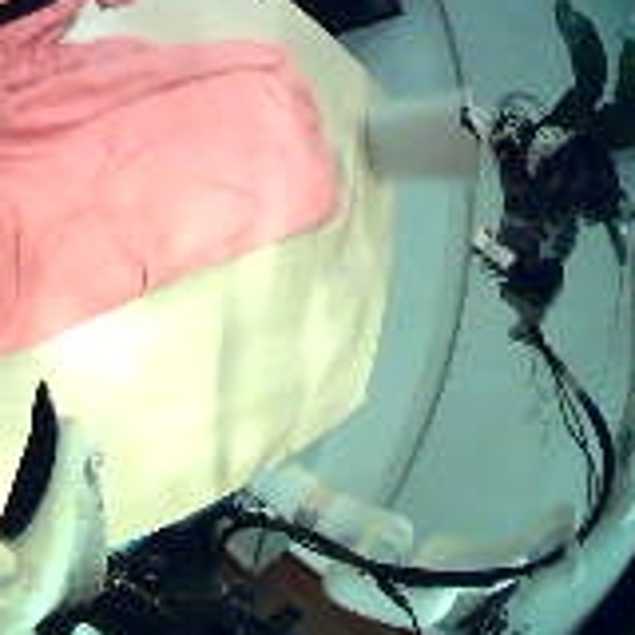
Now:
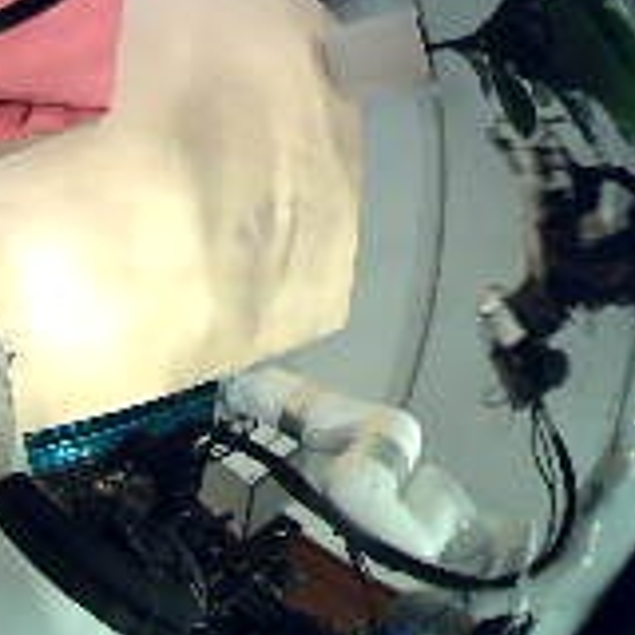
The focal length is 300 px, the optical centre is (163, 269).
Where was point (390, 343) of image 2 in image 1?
[405, 397]
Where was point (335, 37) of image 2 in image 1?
[381, 119]
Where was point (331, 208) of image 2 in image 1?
[361, 305]
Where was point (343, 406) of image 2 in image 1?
[352, 514]
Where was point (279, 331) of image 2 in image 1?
[302, 433]
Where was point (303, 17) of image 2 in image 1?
[350, 98]
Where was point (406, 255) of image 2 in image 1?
[427, 315]
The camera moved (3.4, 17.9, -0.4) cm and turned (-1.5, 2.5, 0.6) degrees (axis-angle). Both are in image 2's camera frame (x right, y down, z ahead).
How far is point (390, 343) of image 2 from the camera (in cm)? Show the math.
Same point in image 1: (405, 397)
Lens distortion: too large to triangulate
Estimated depth ≈ 94.7 cm
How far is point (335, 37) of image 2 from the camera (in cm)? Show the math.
Same point in image 1: (381, 119)
Lens distortion: too large to triangulate
Estimated depth ≈ 45.9 cm
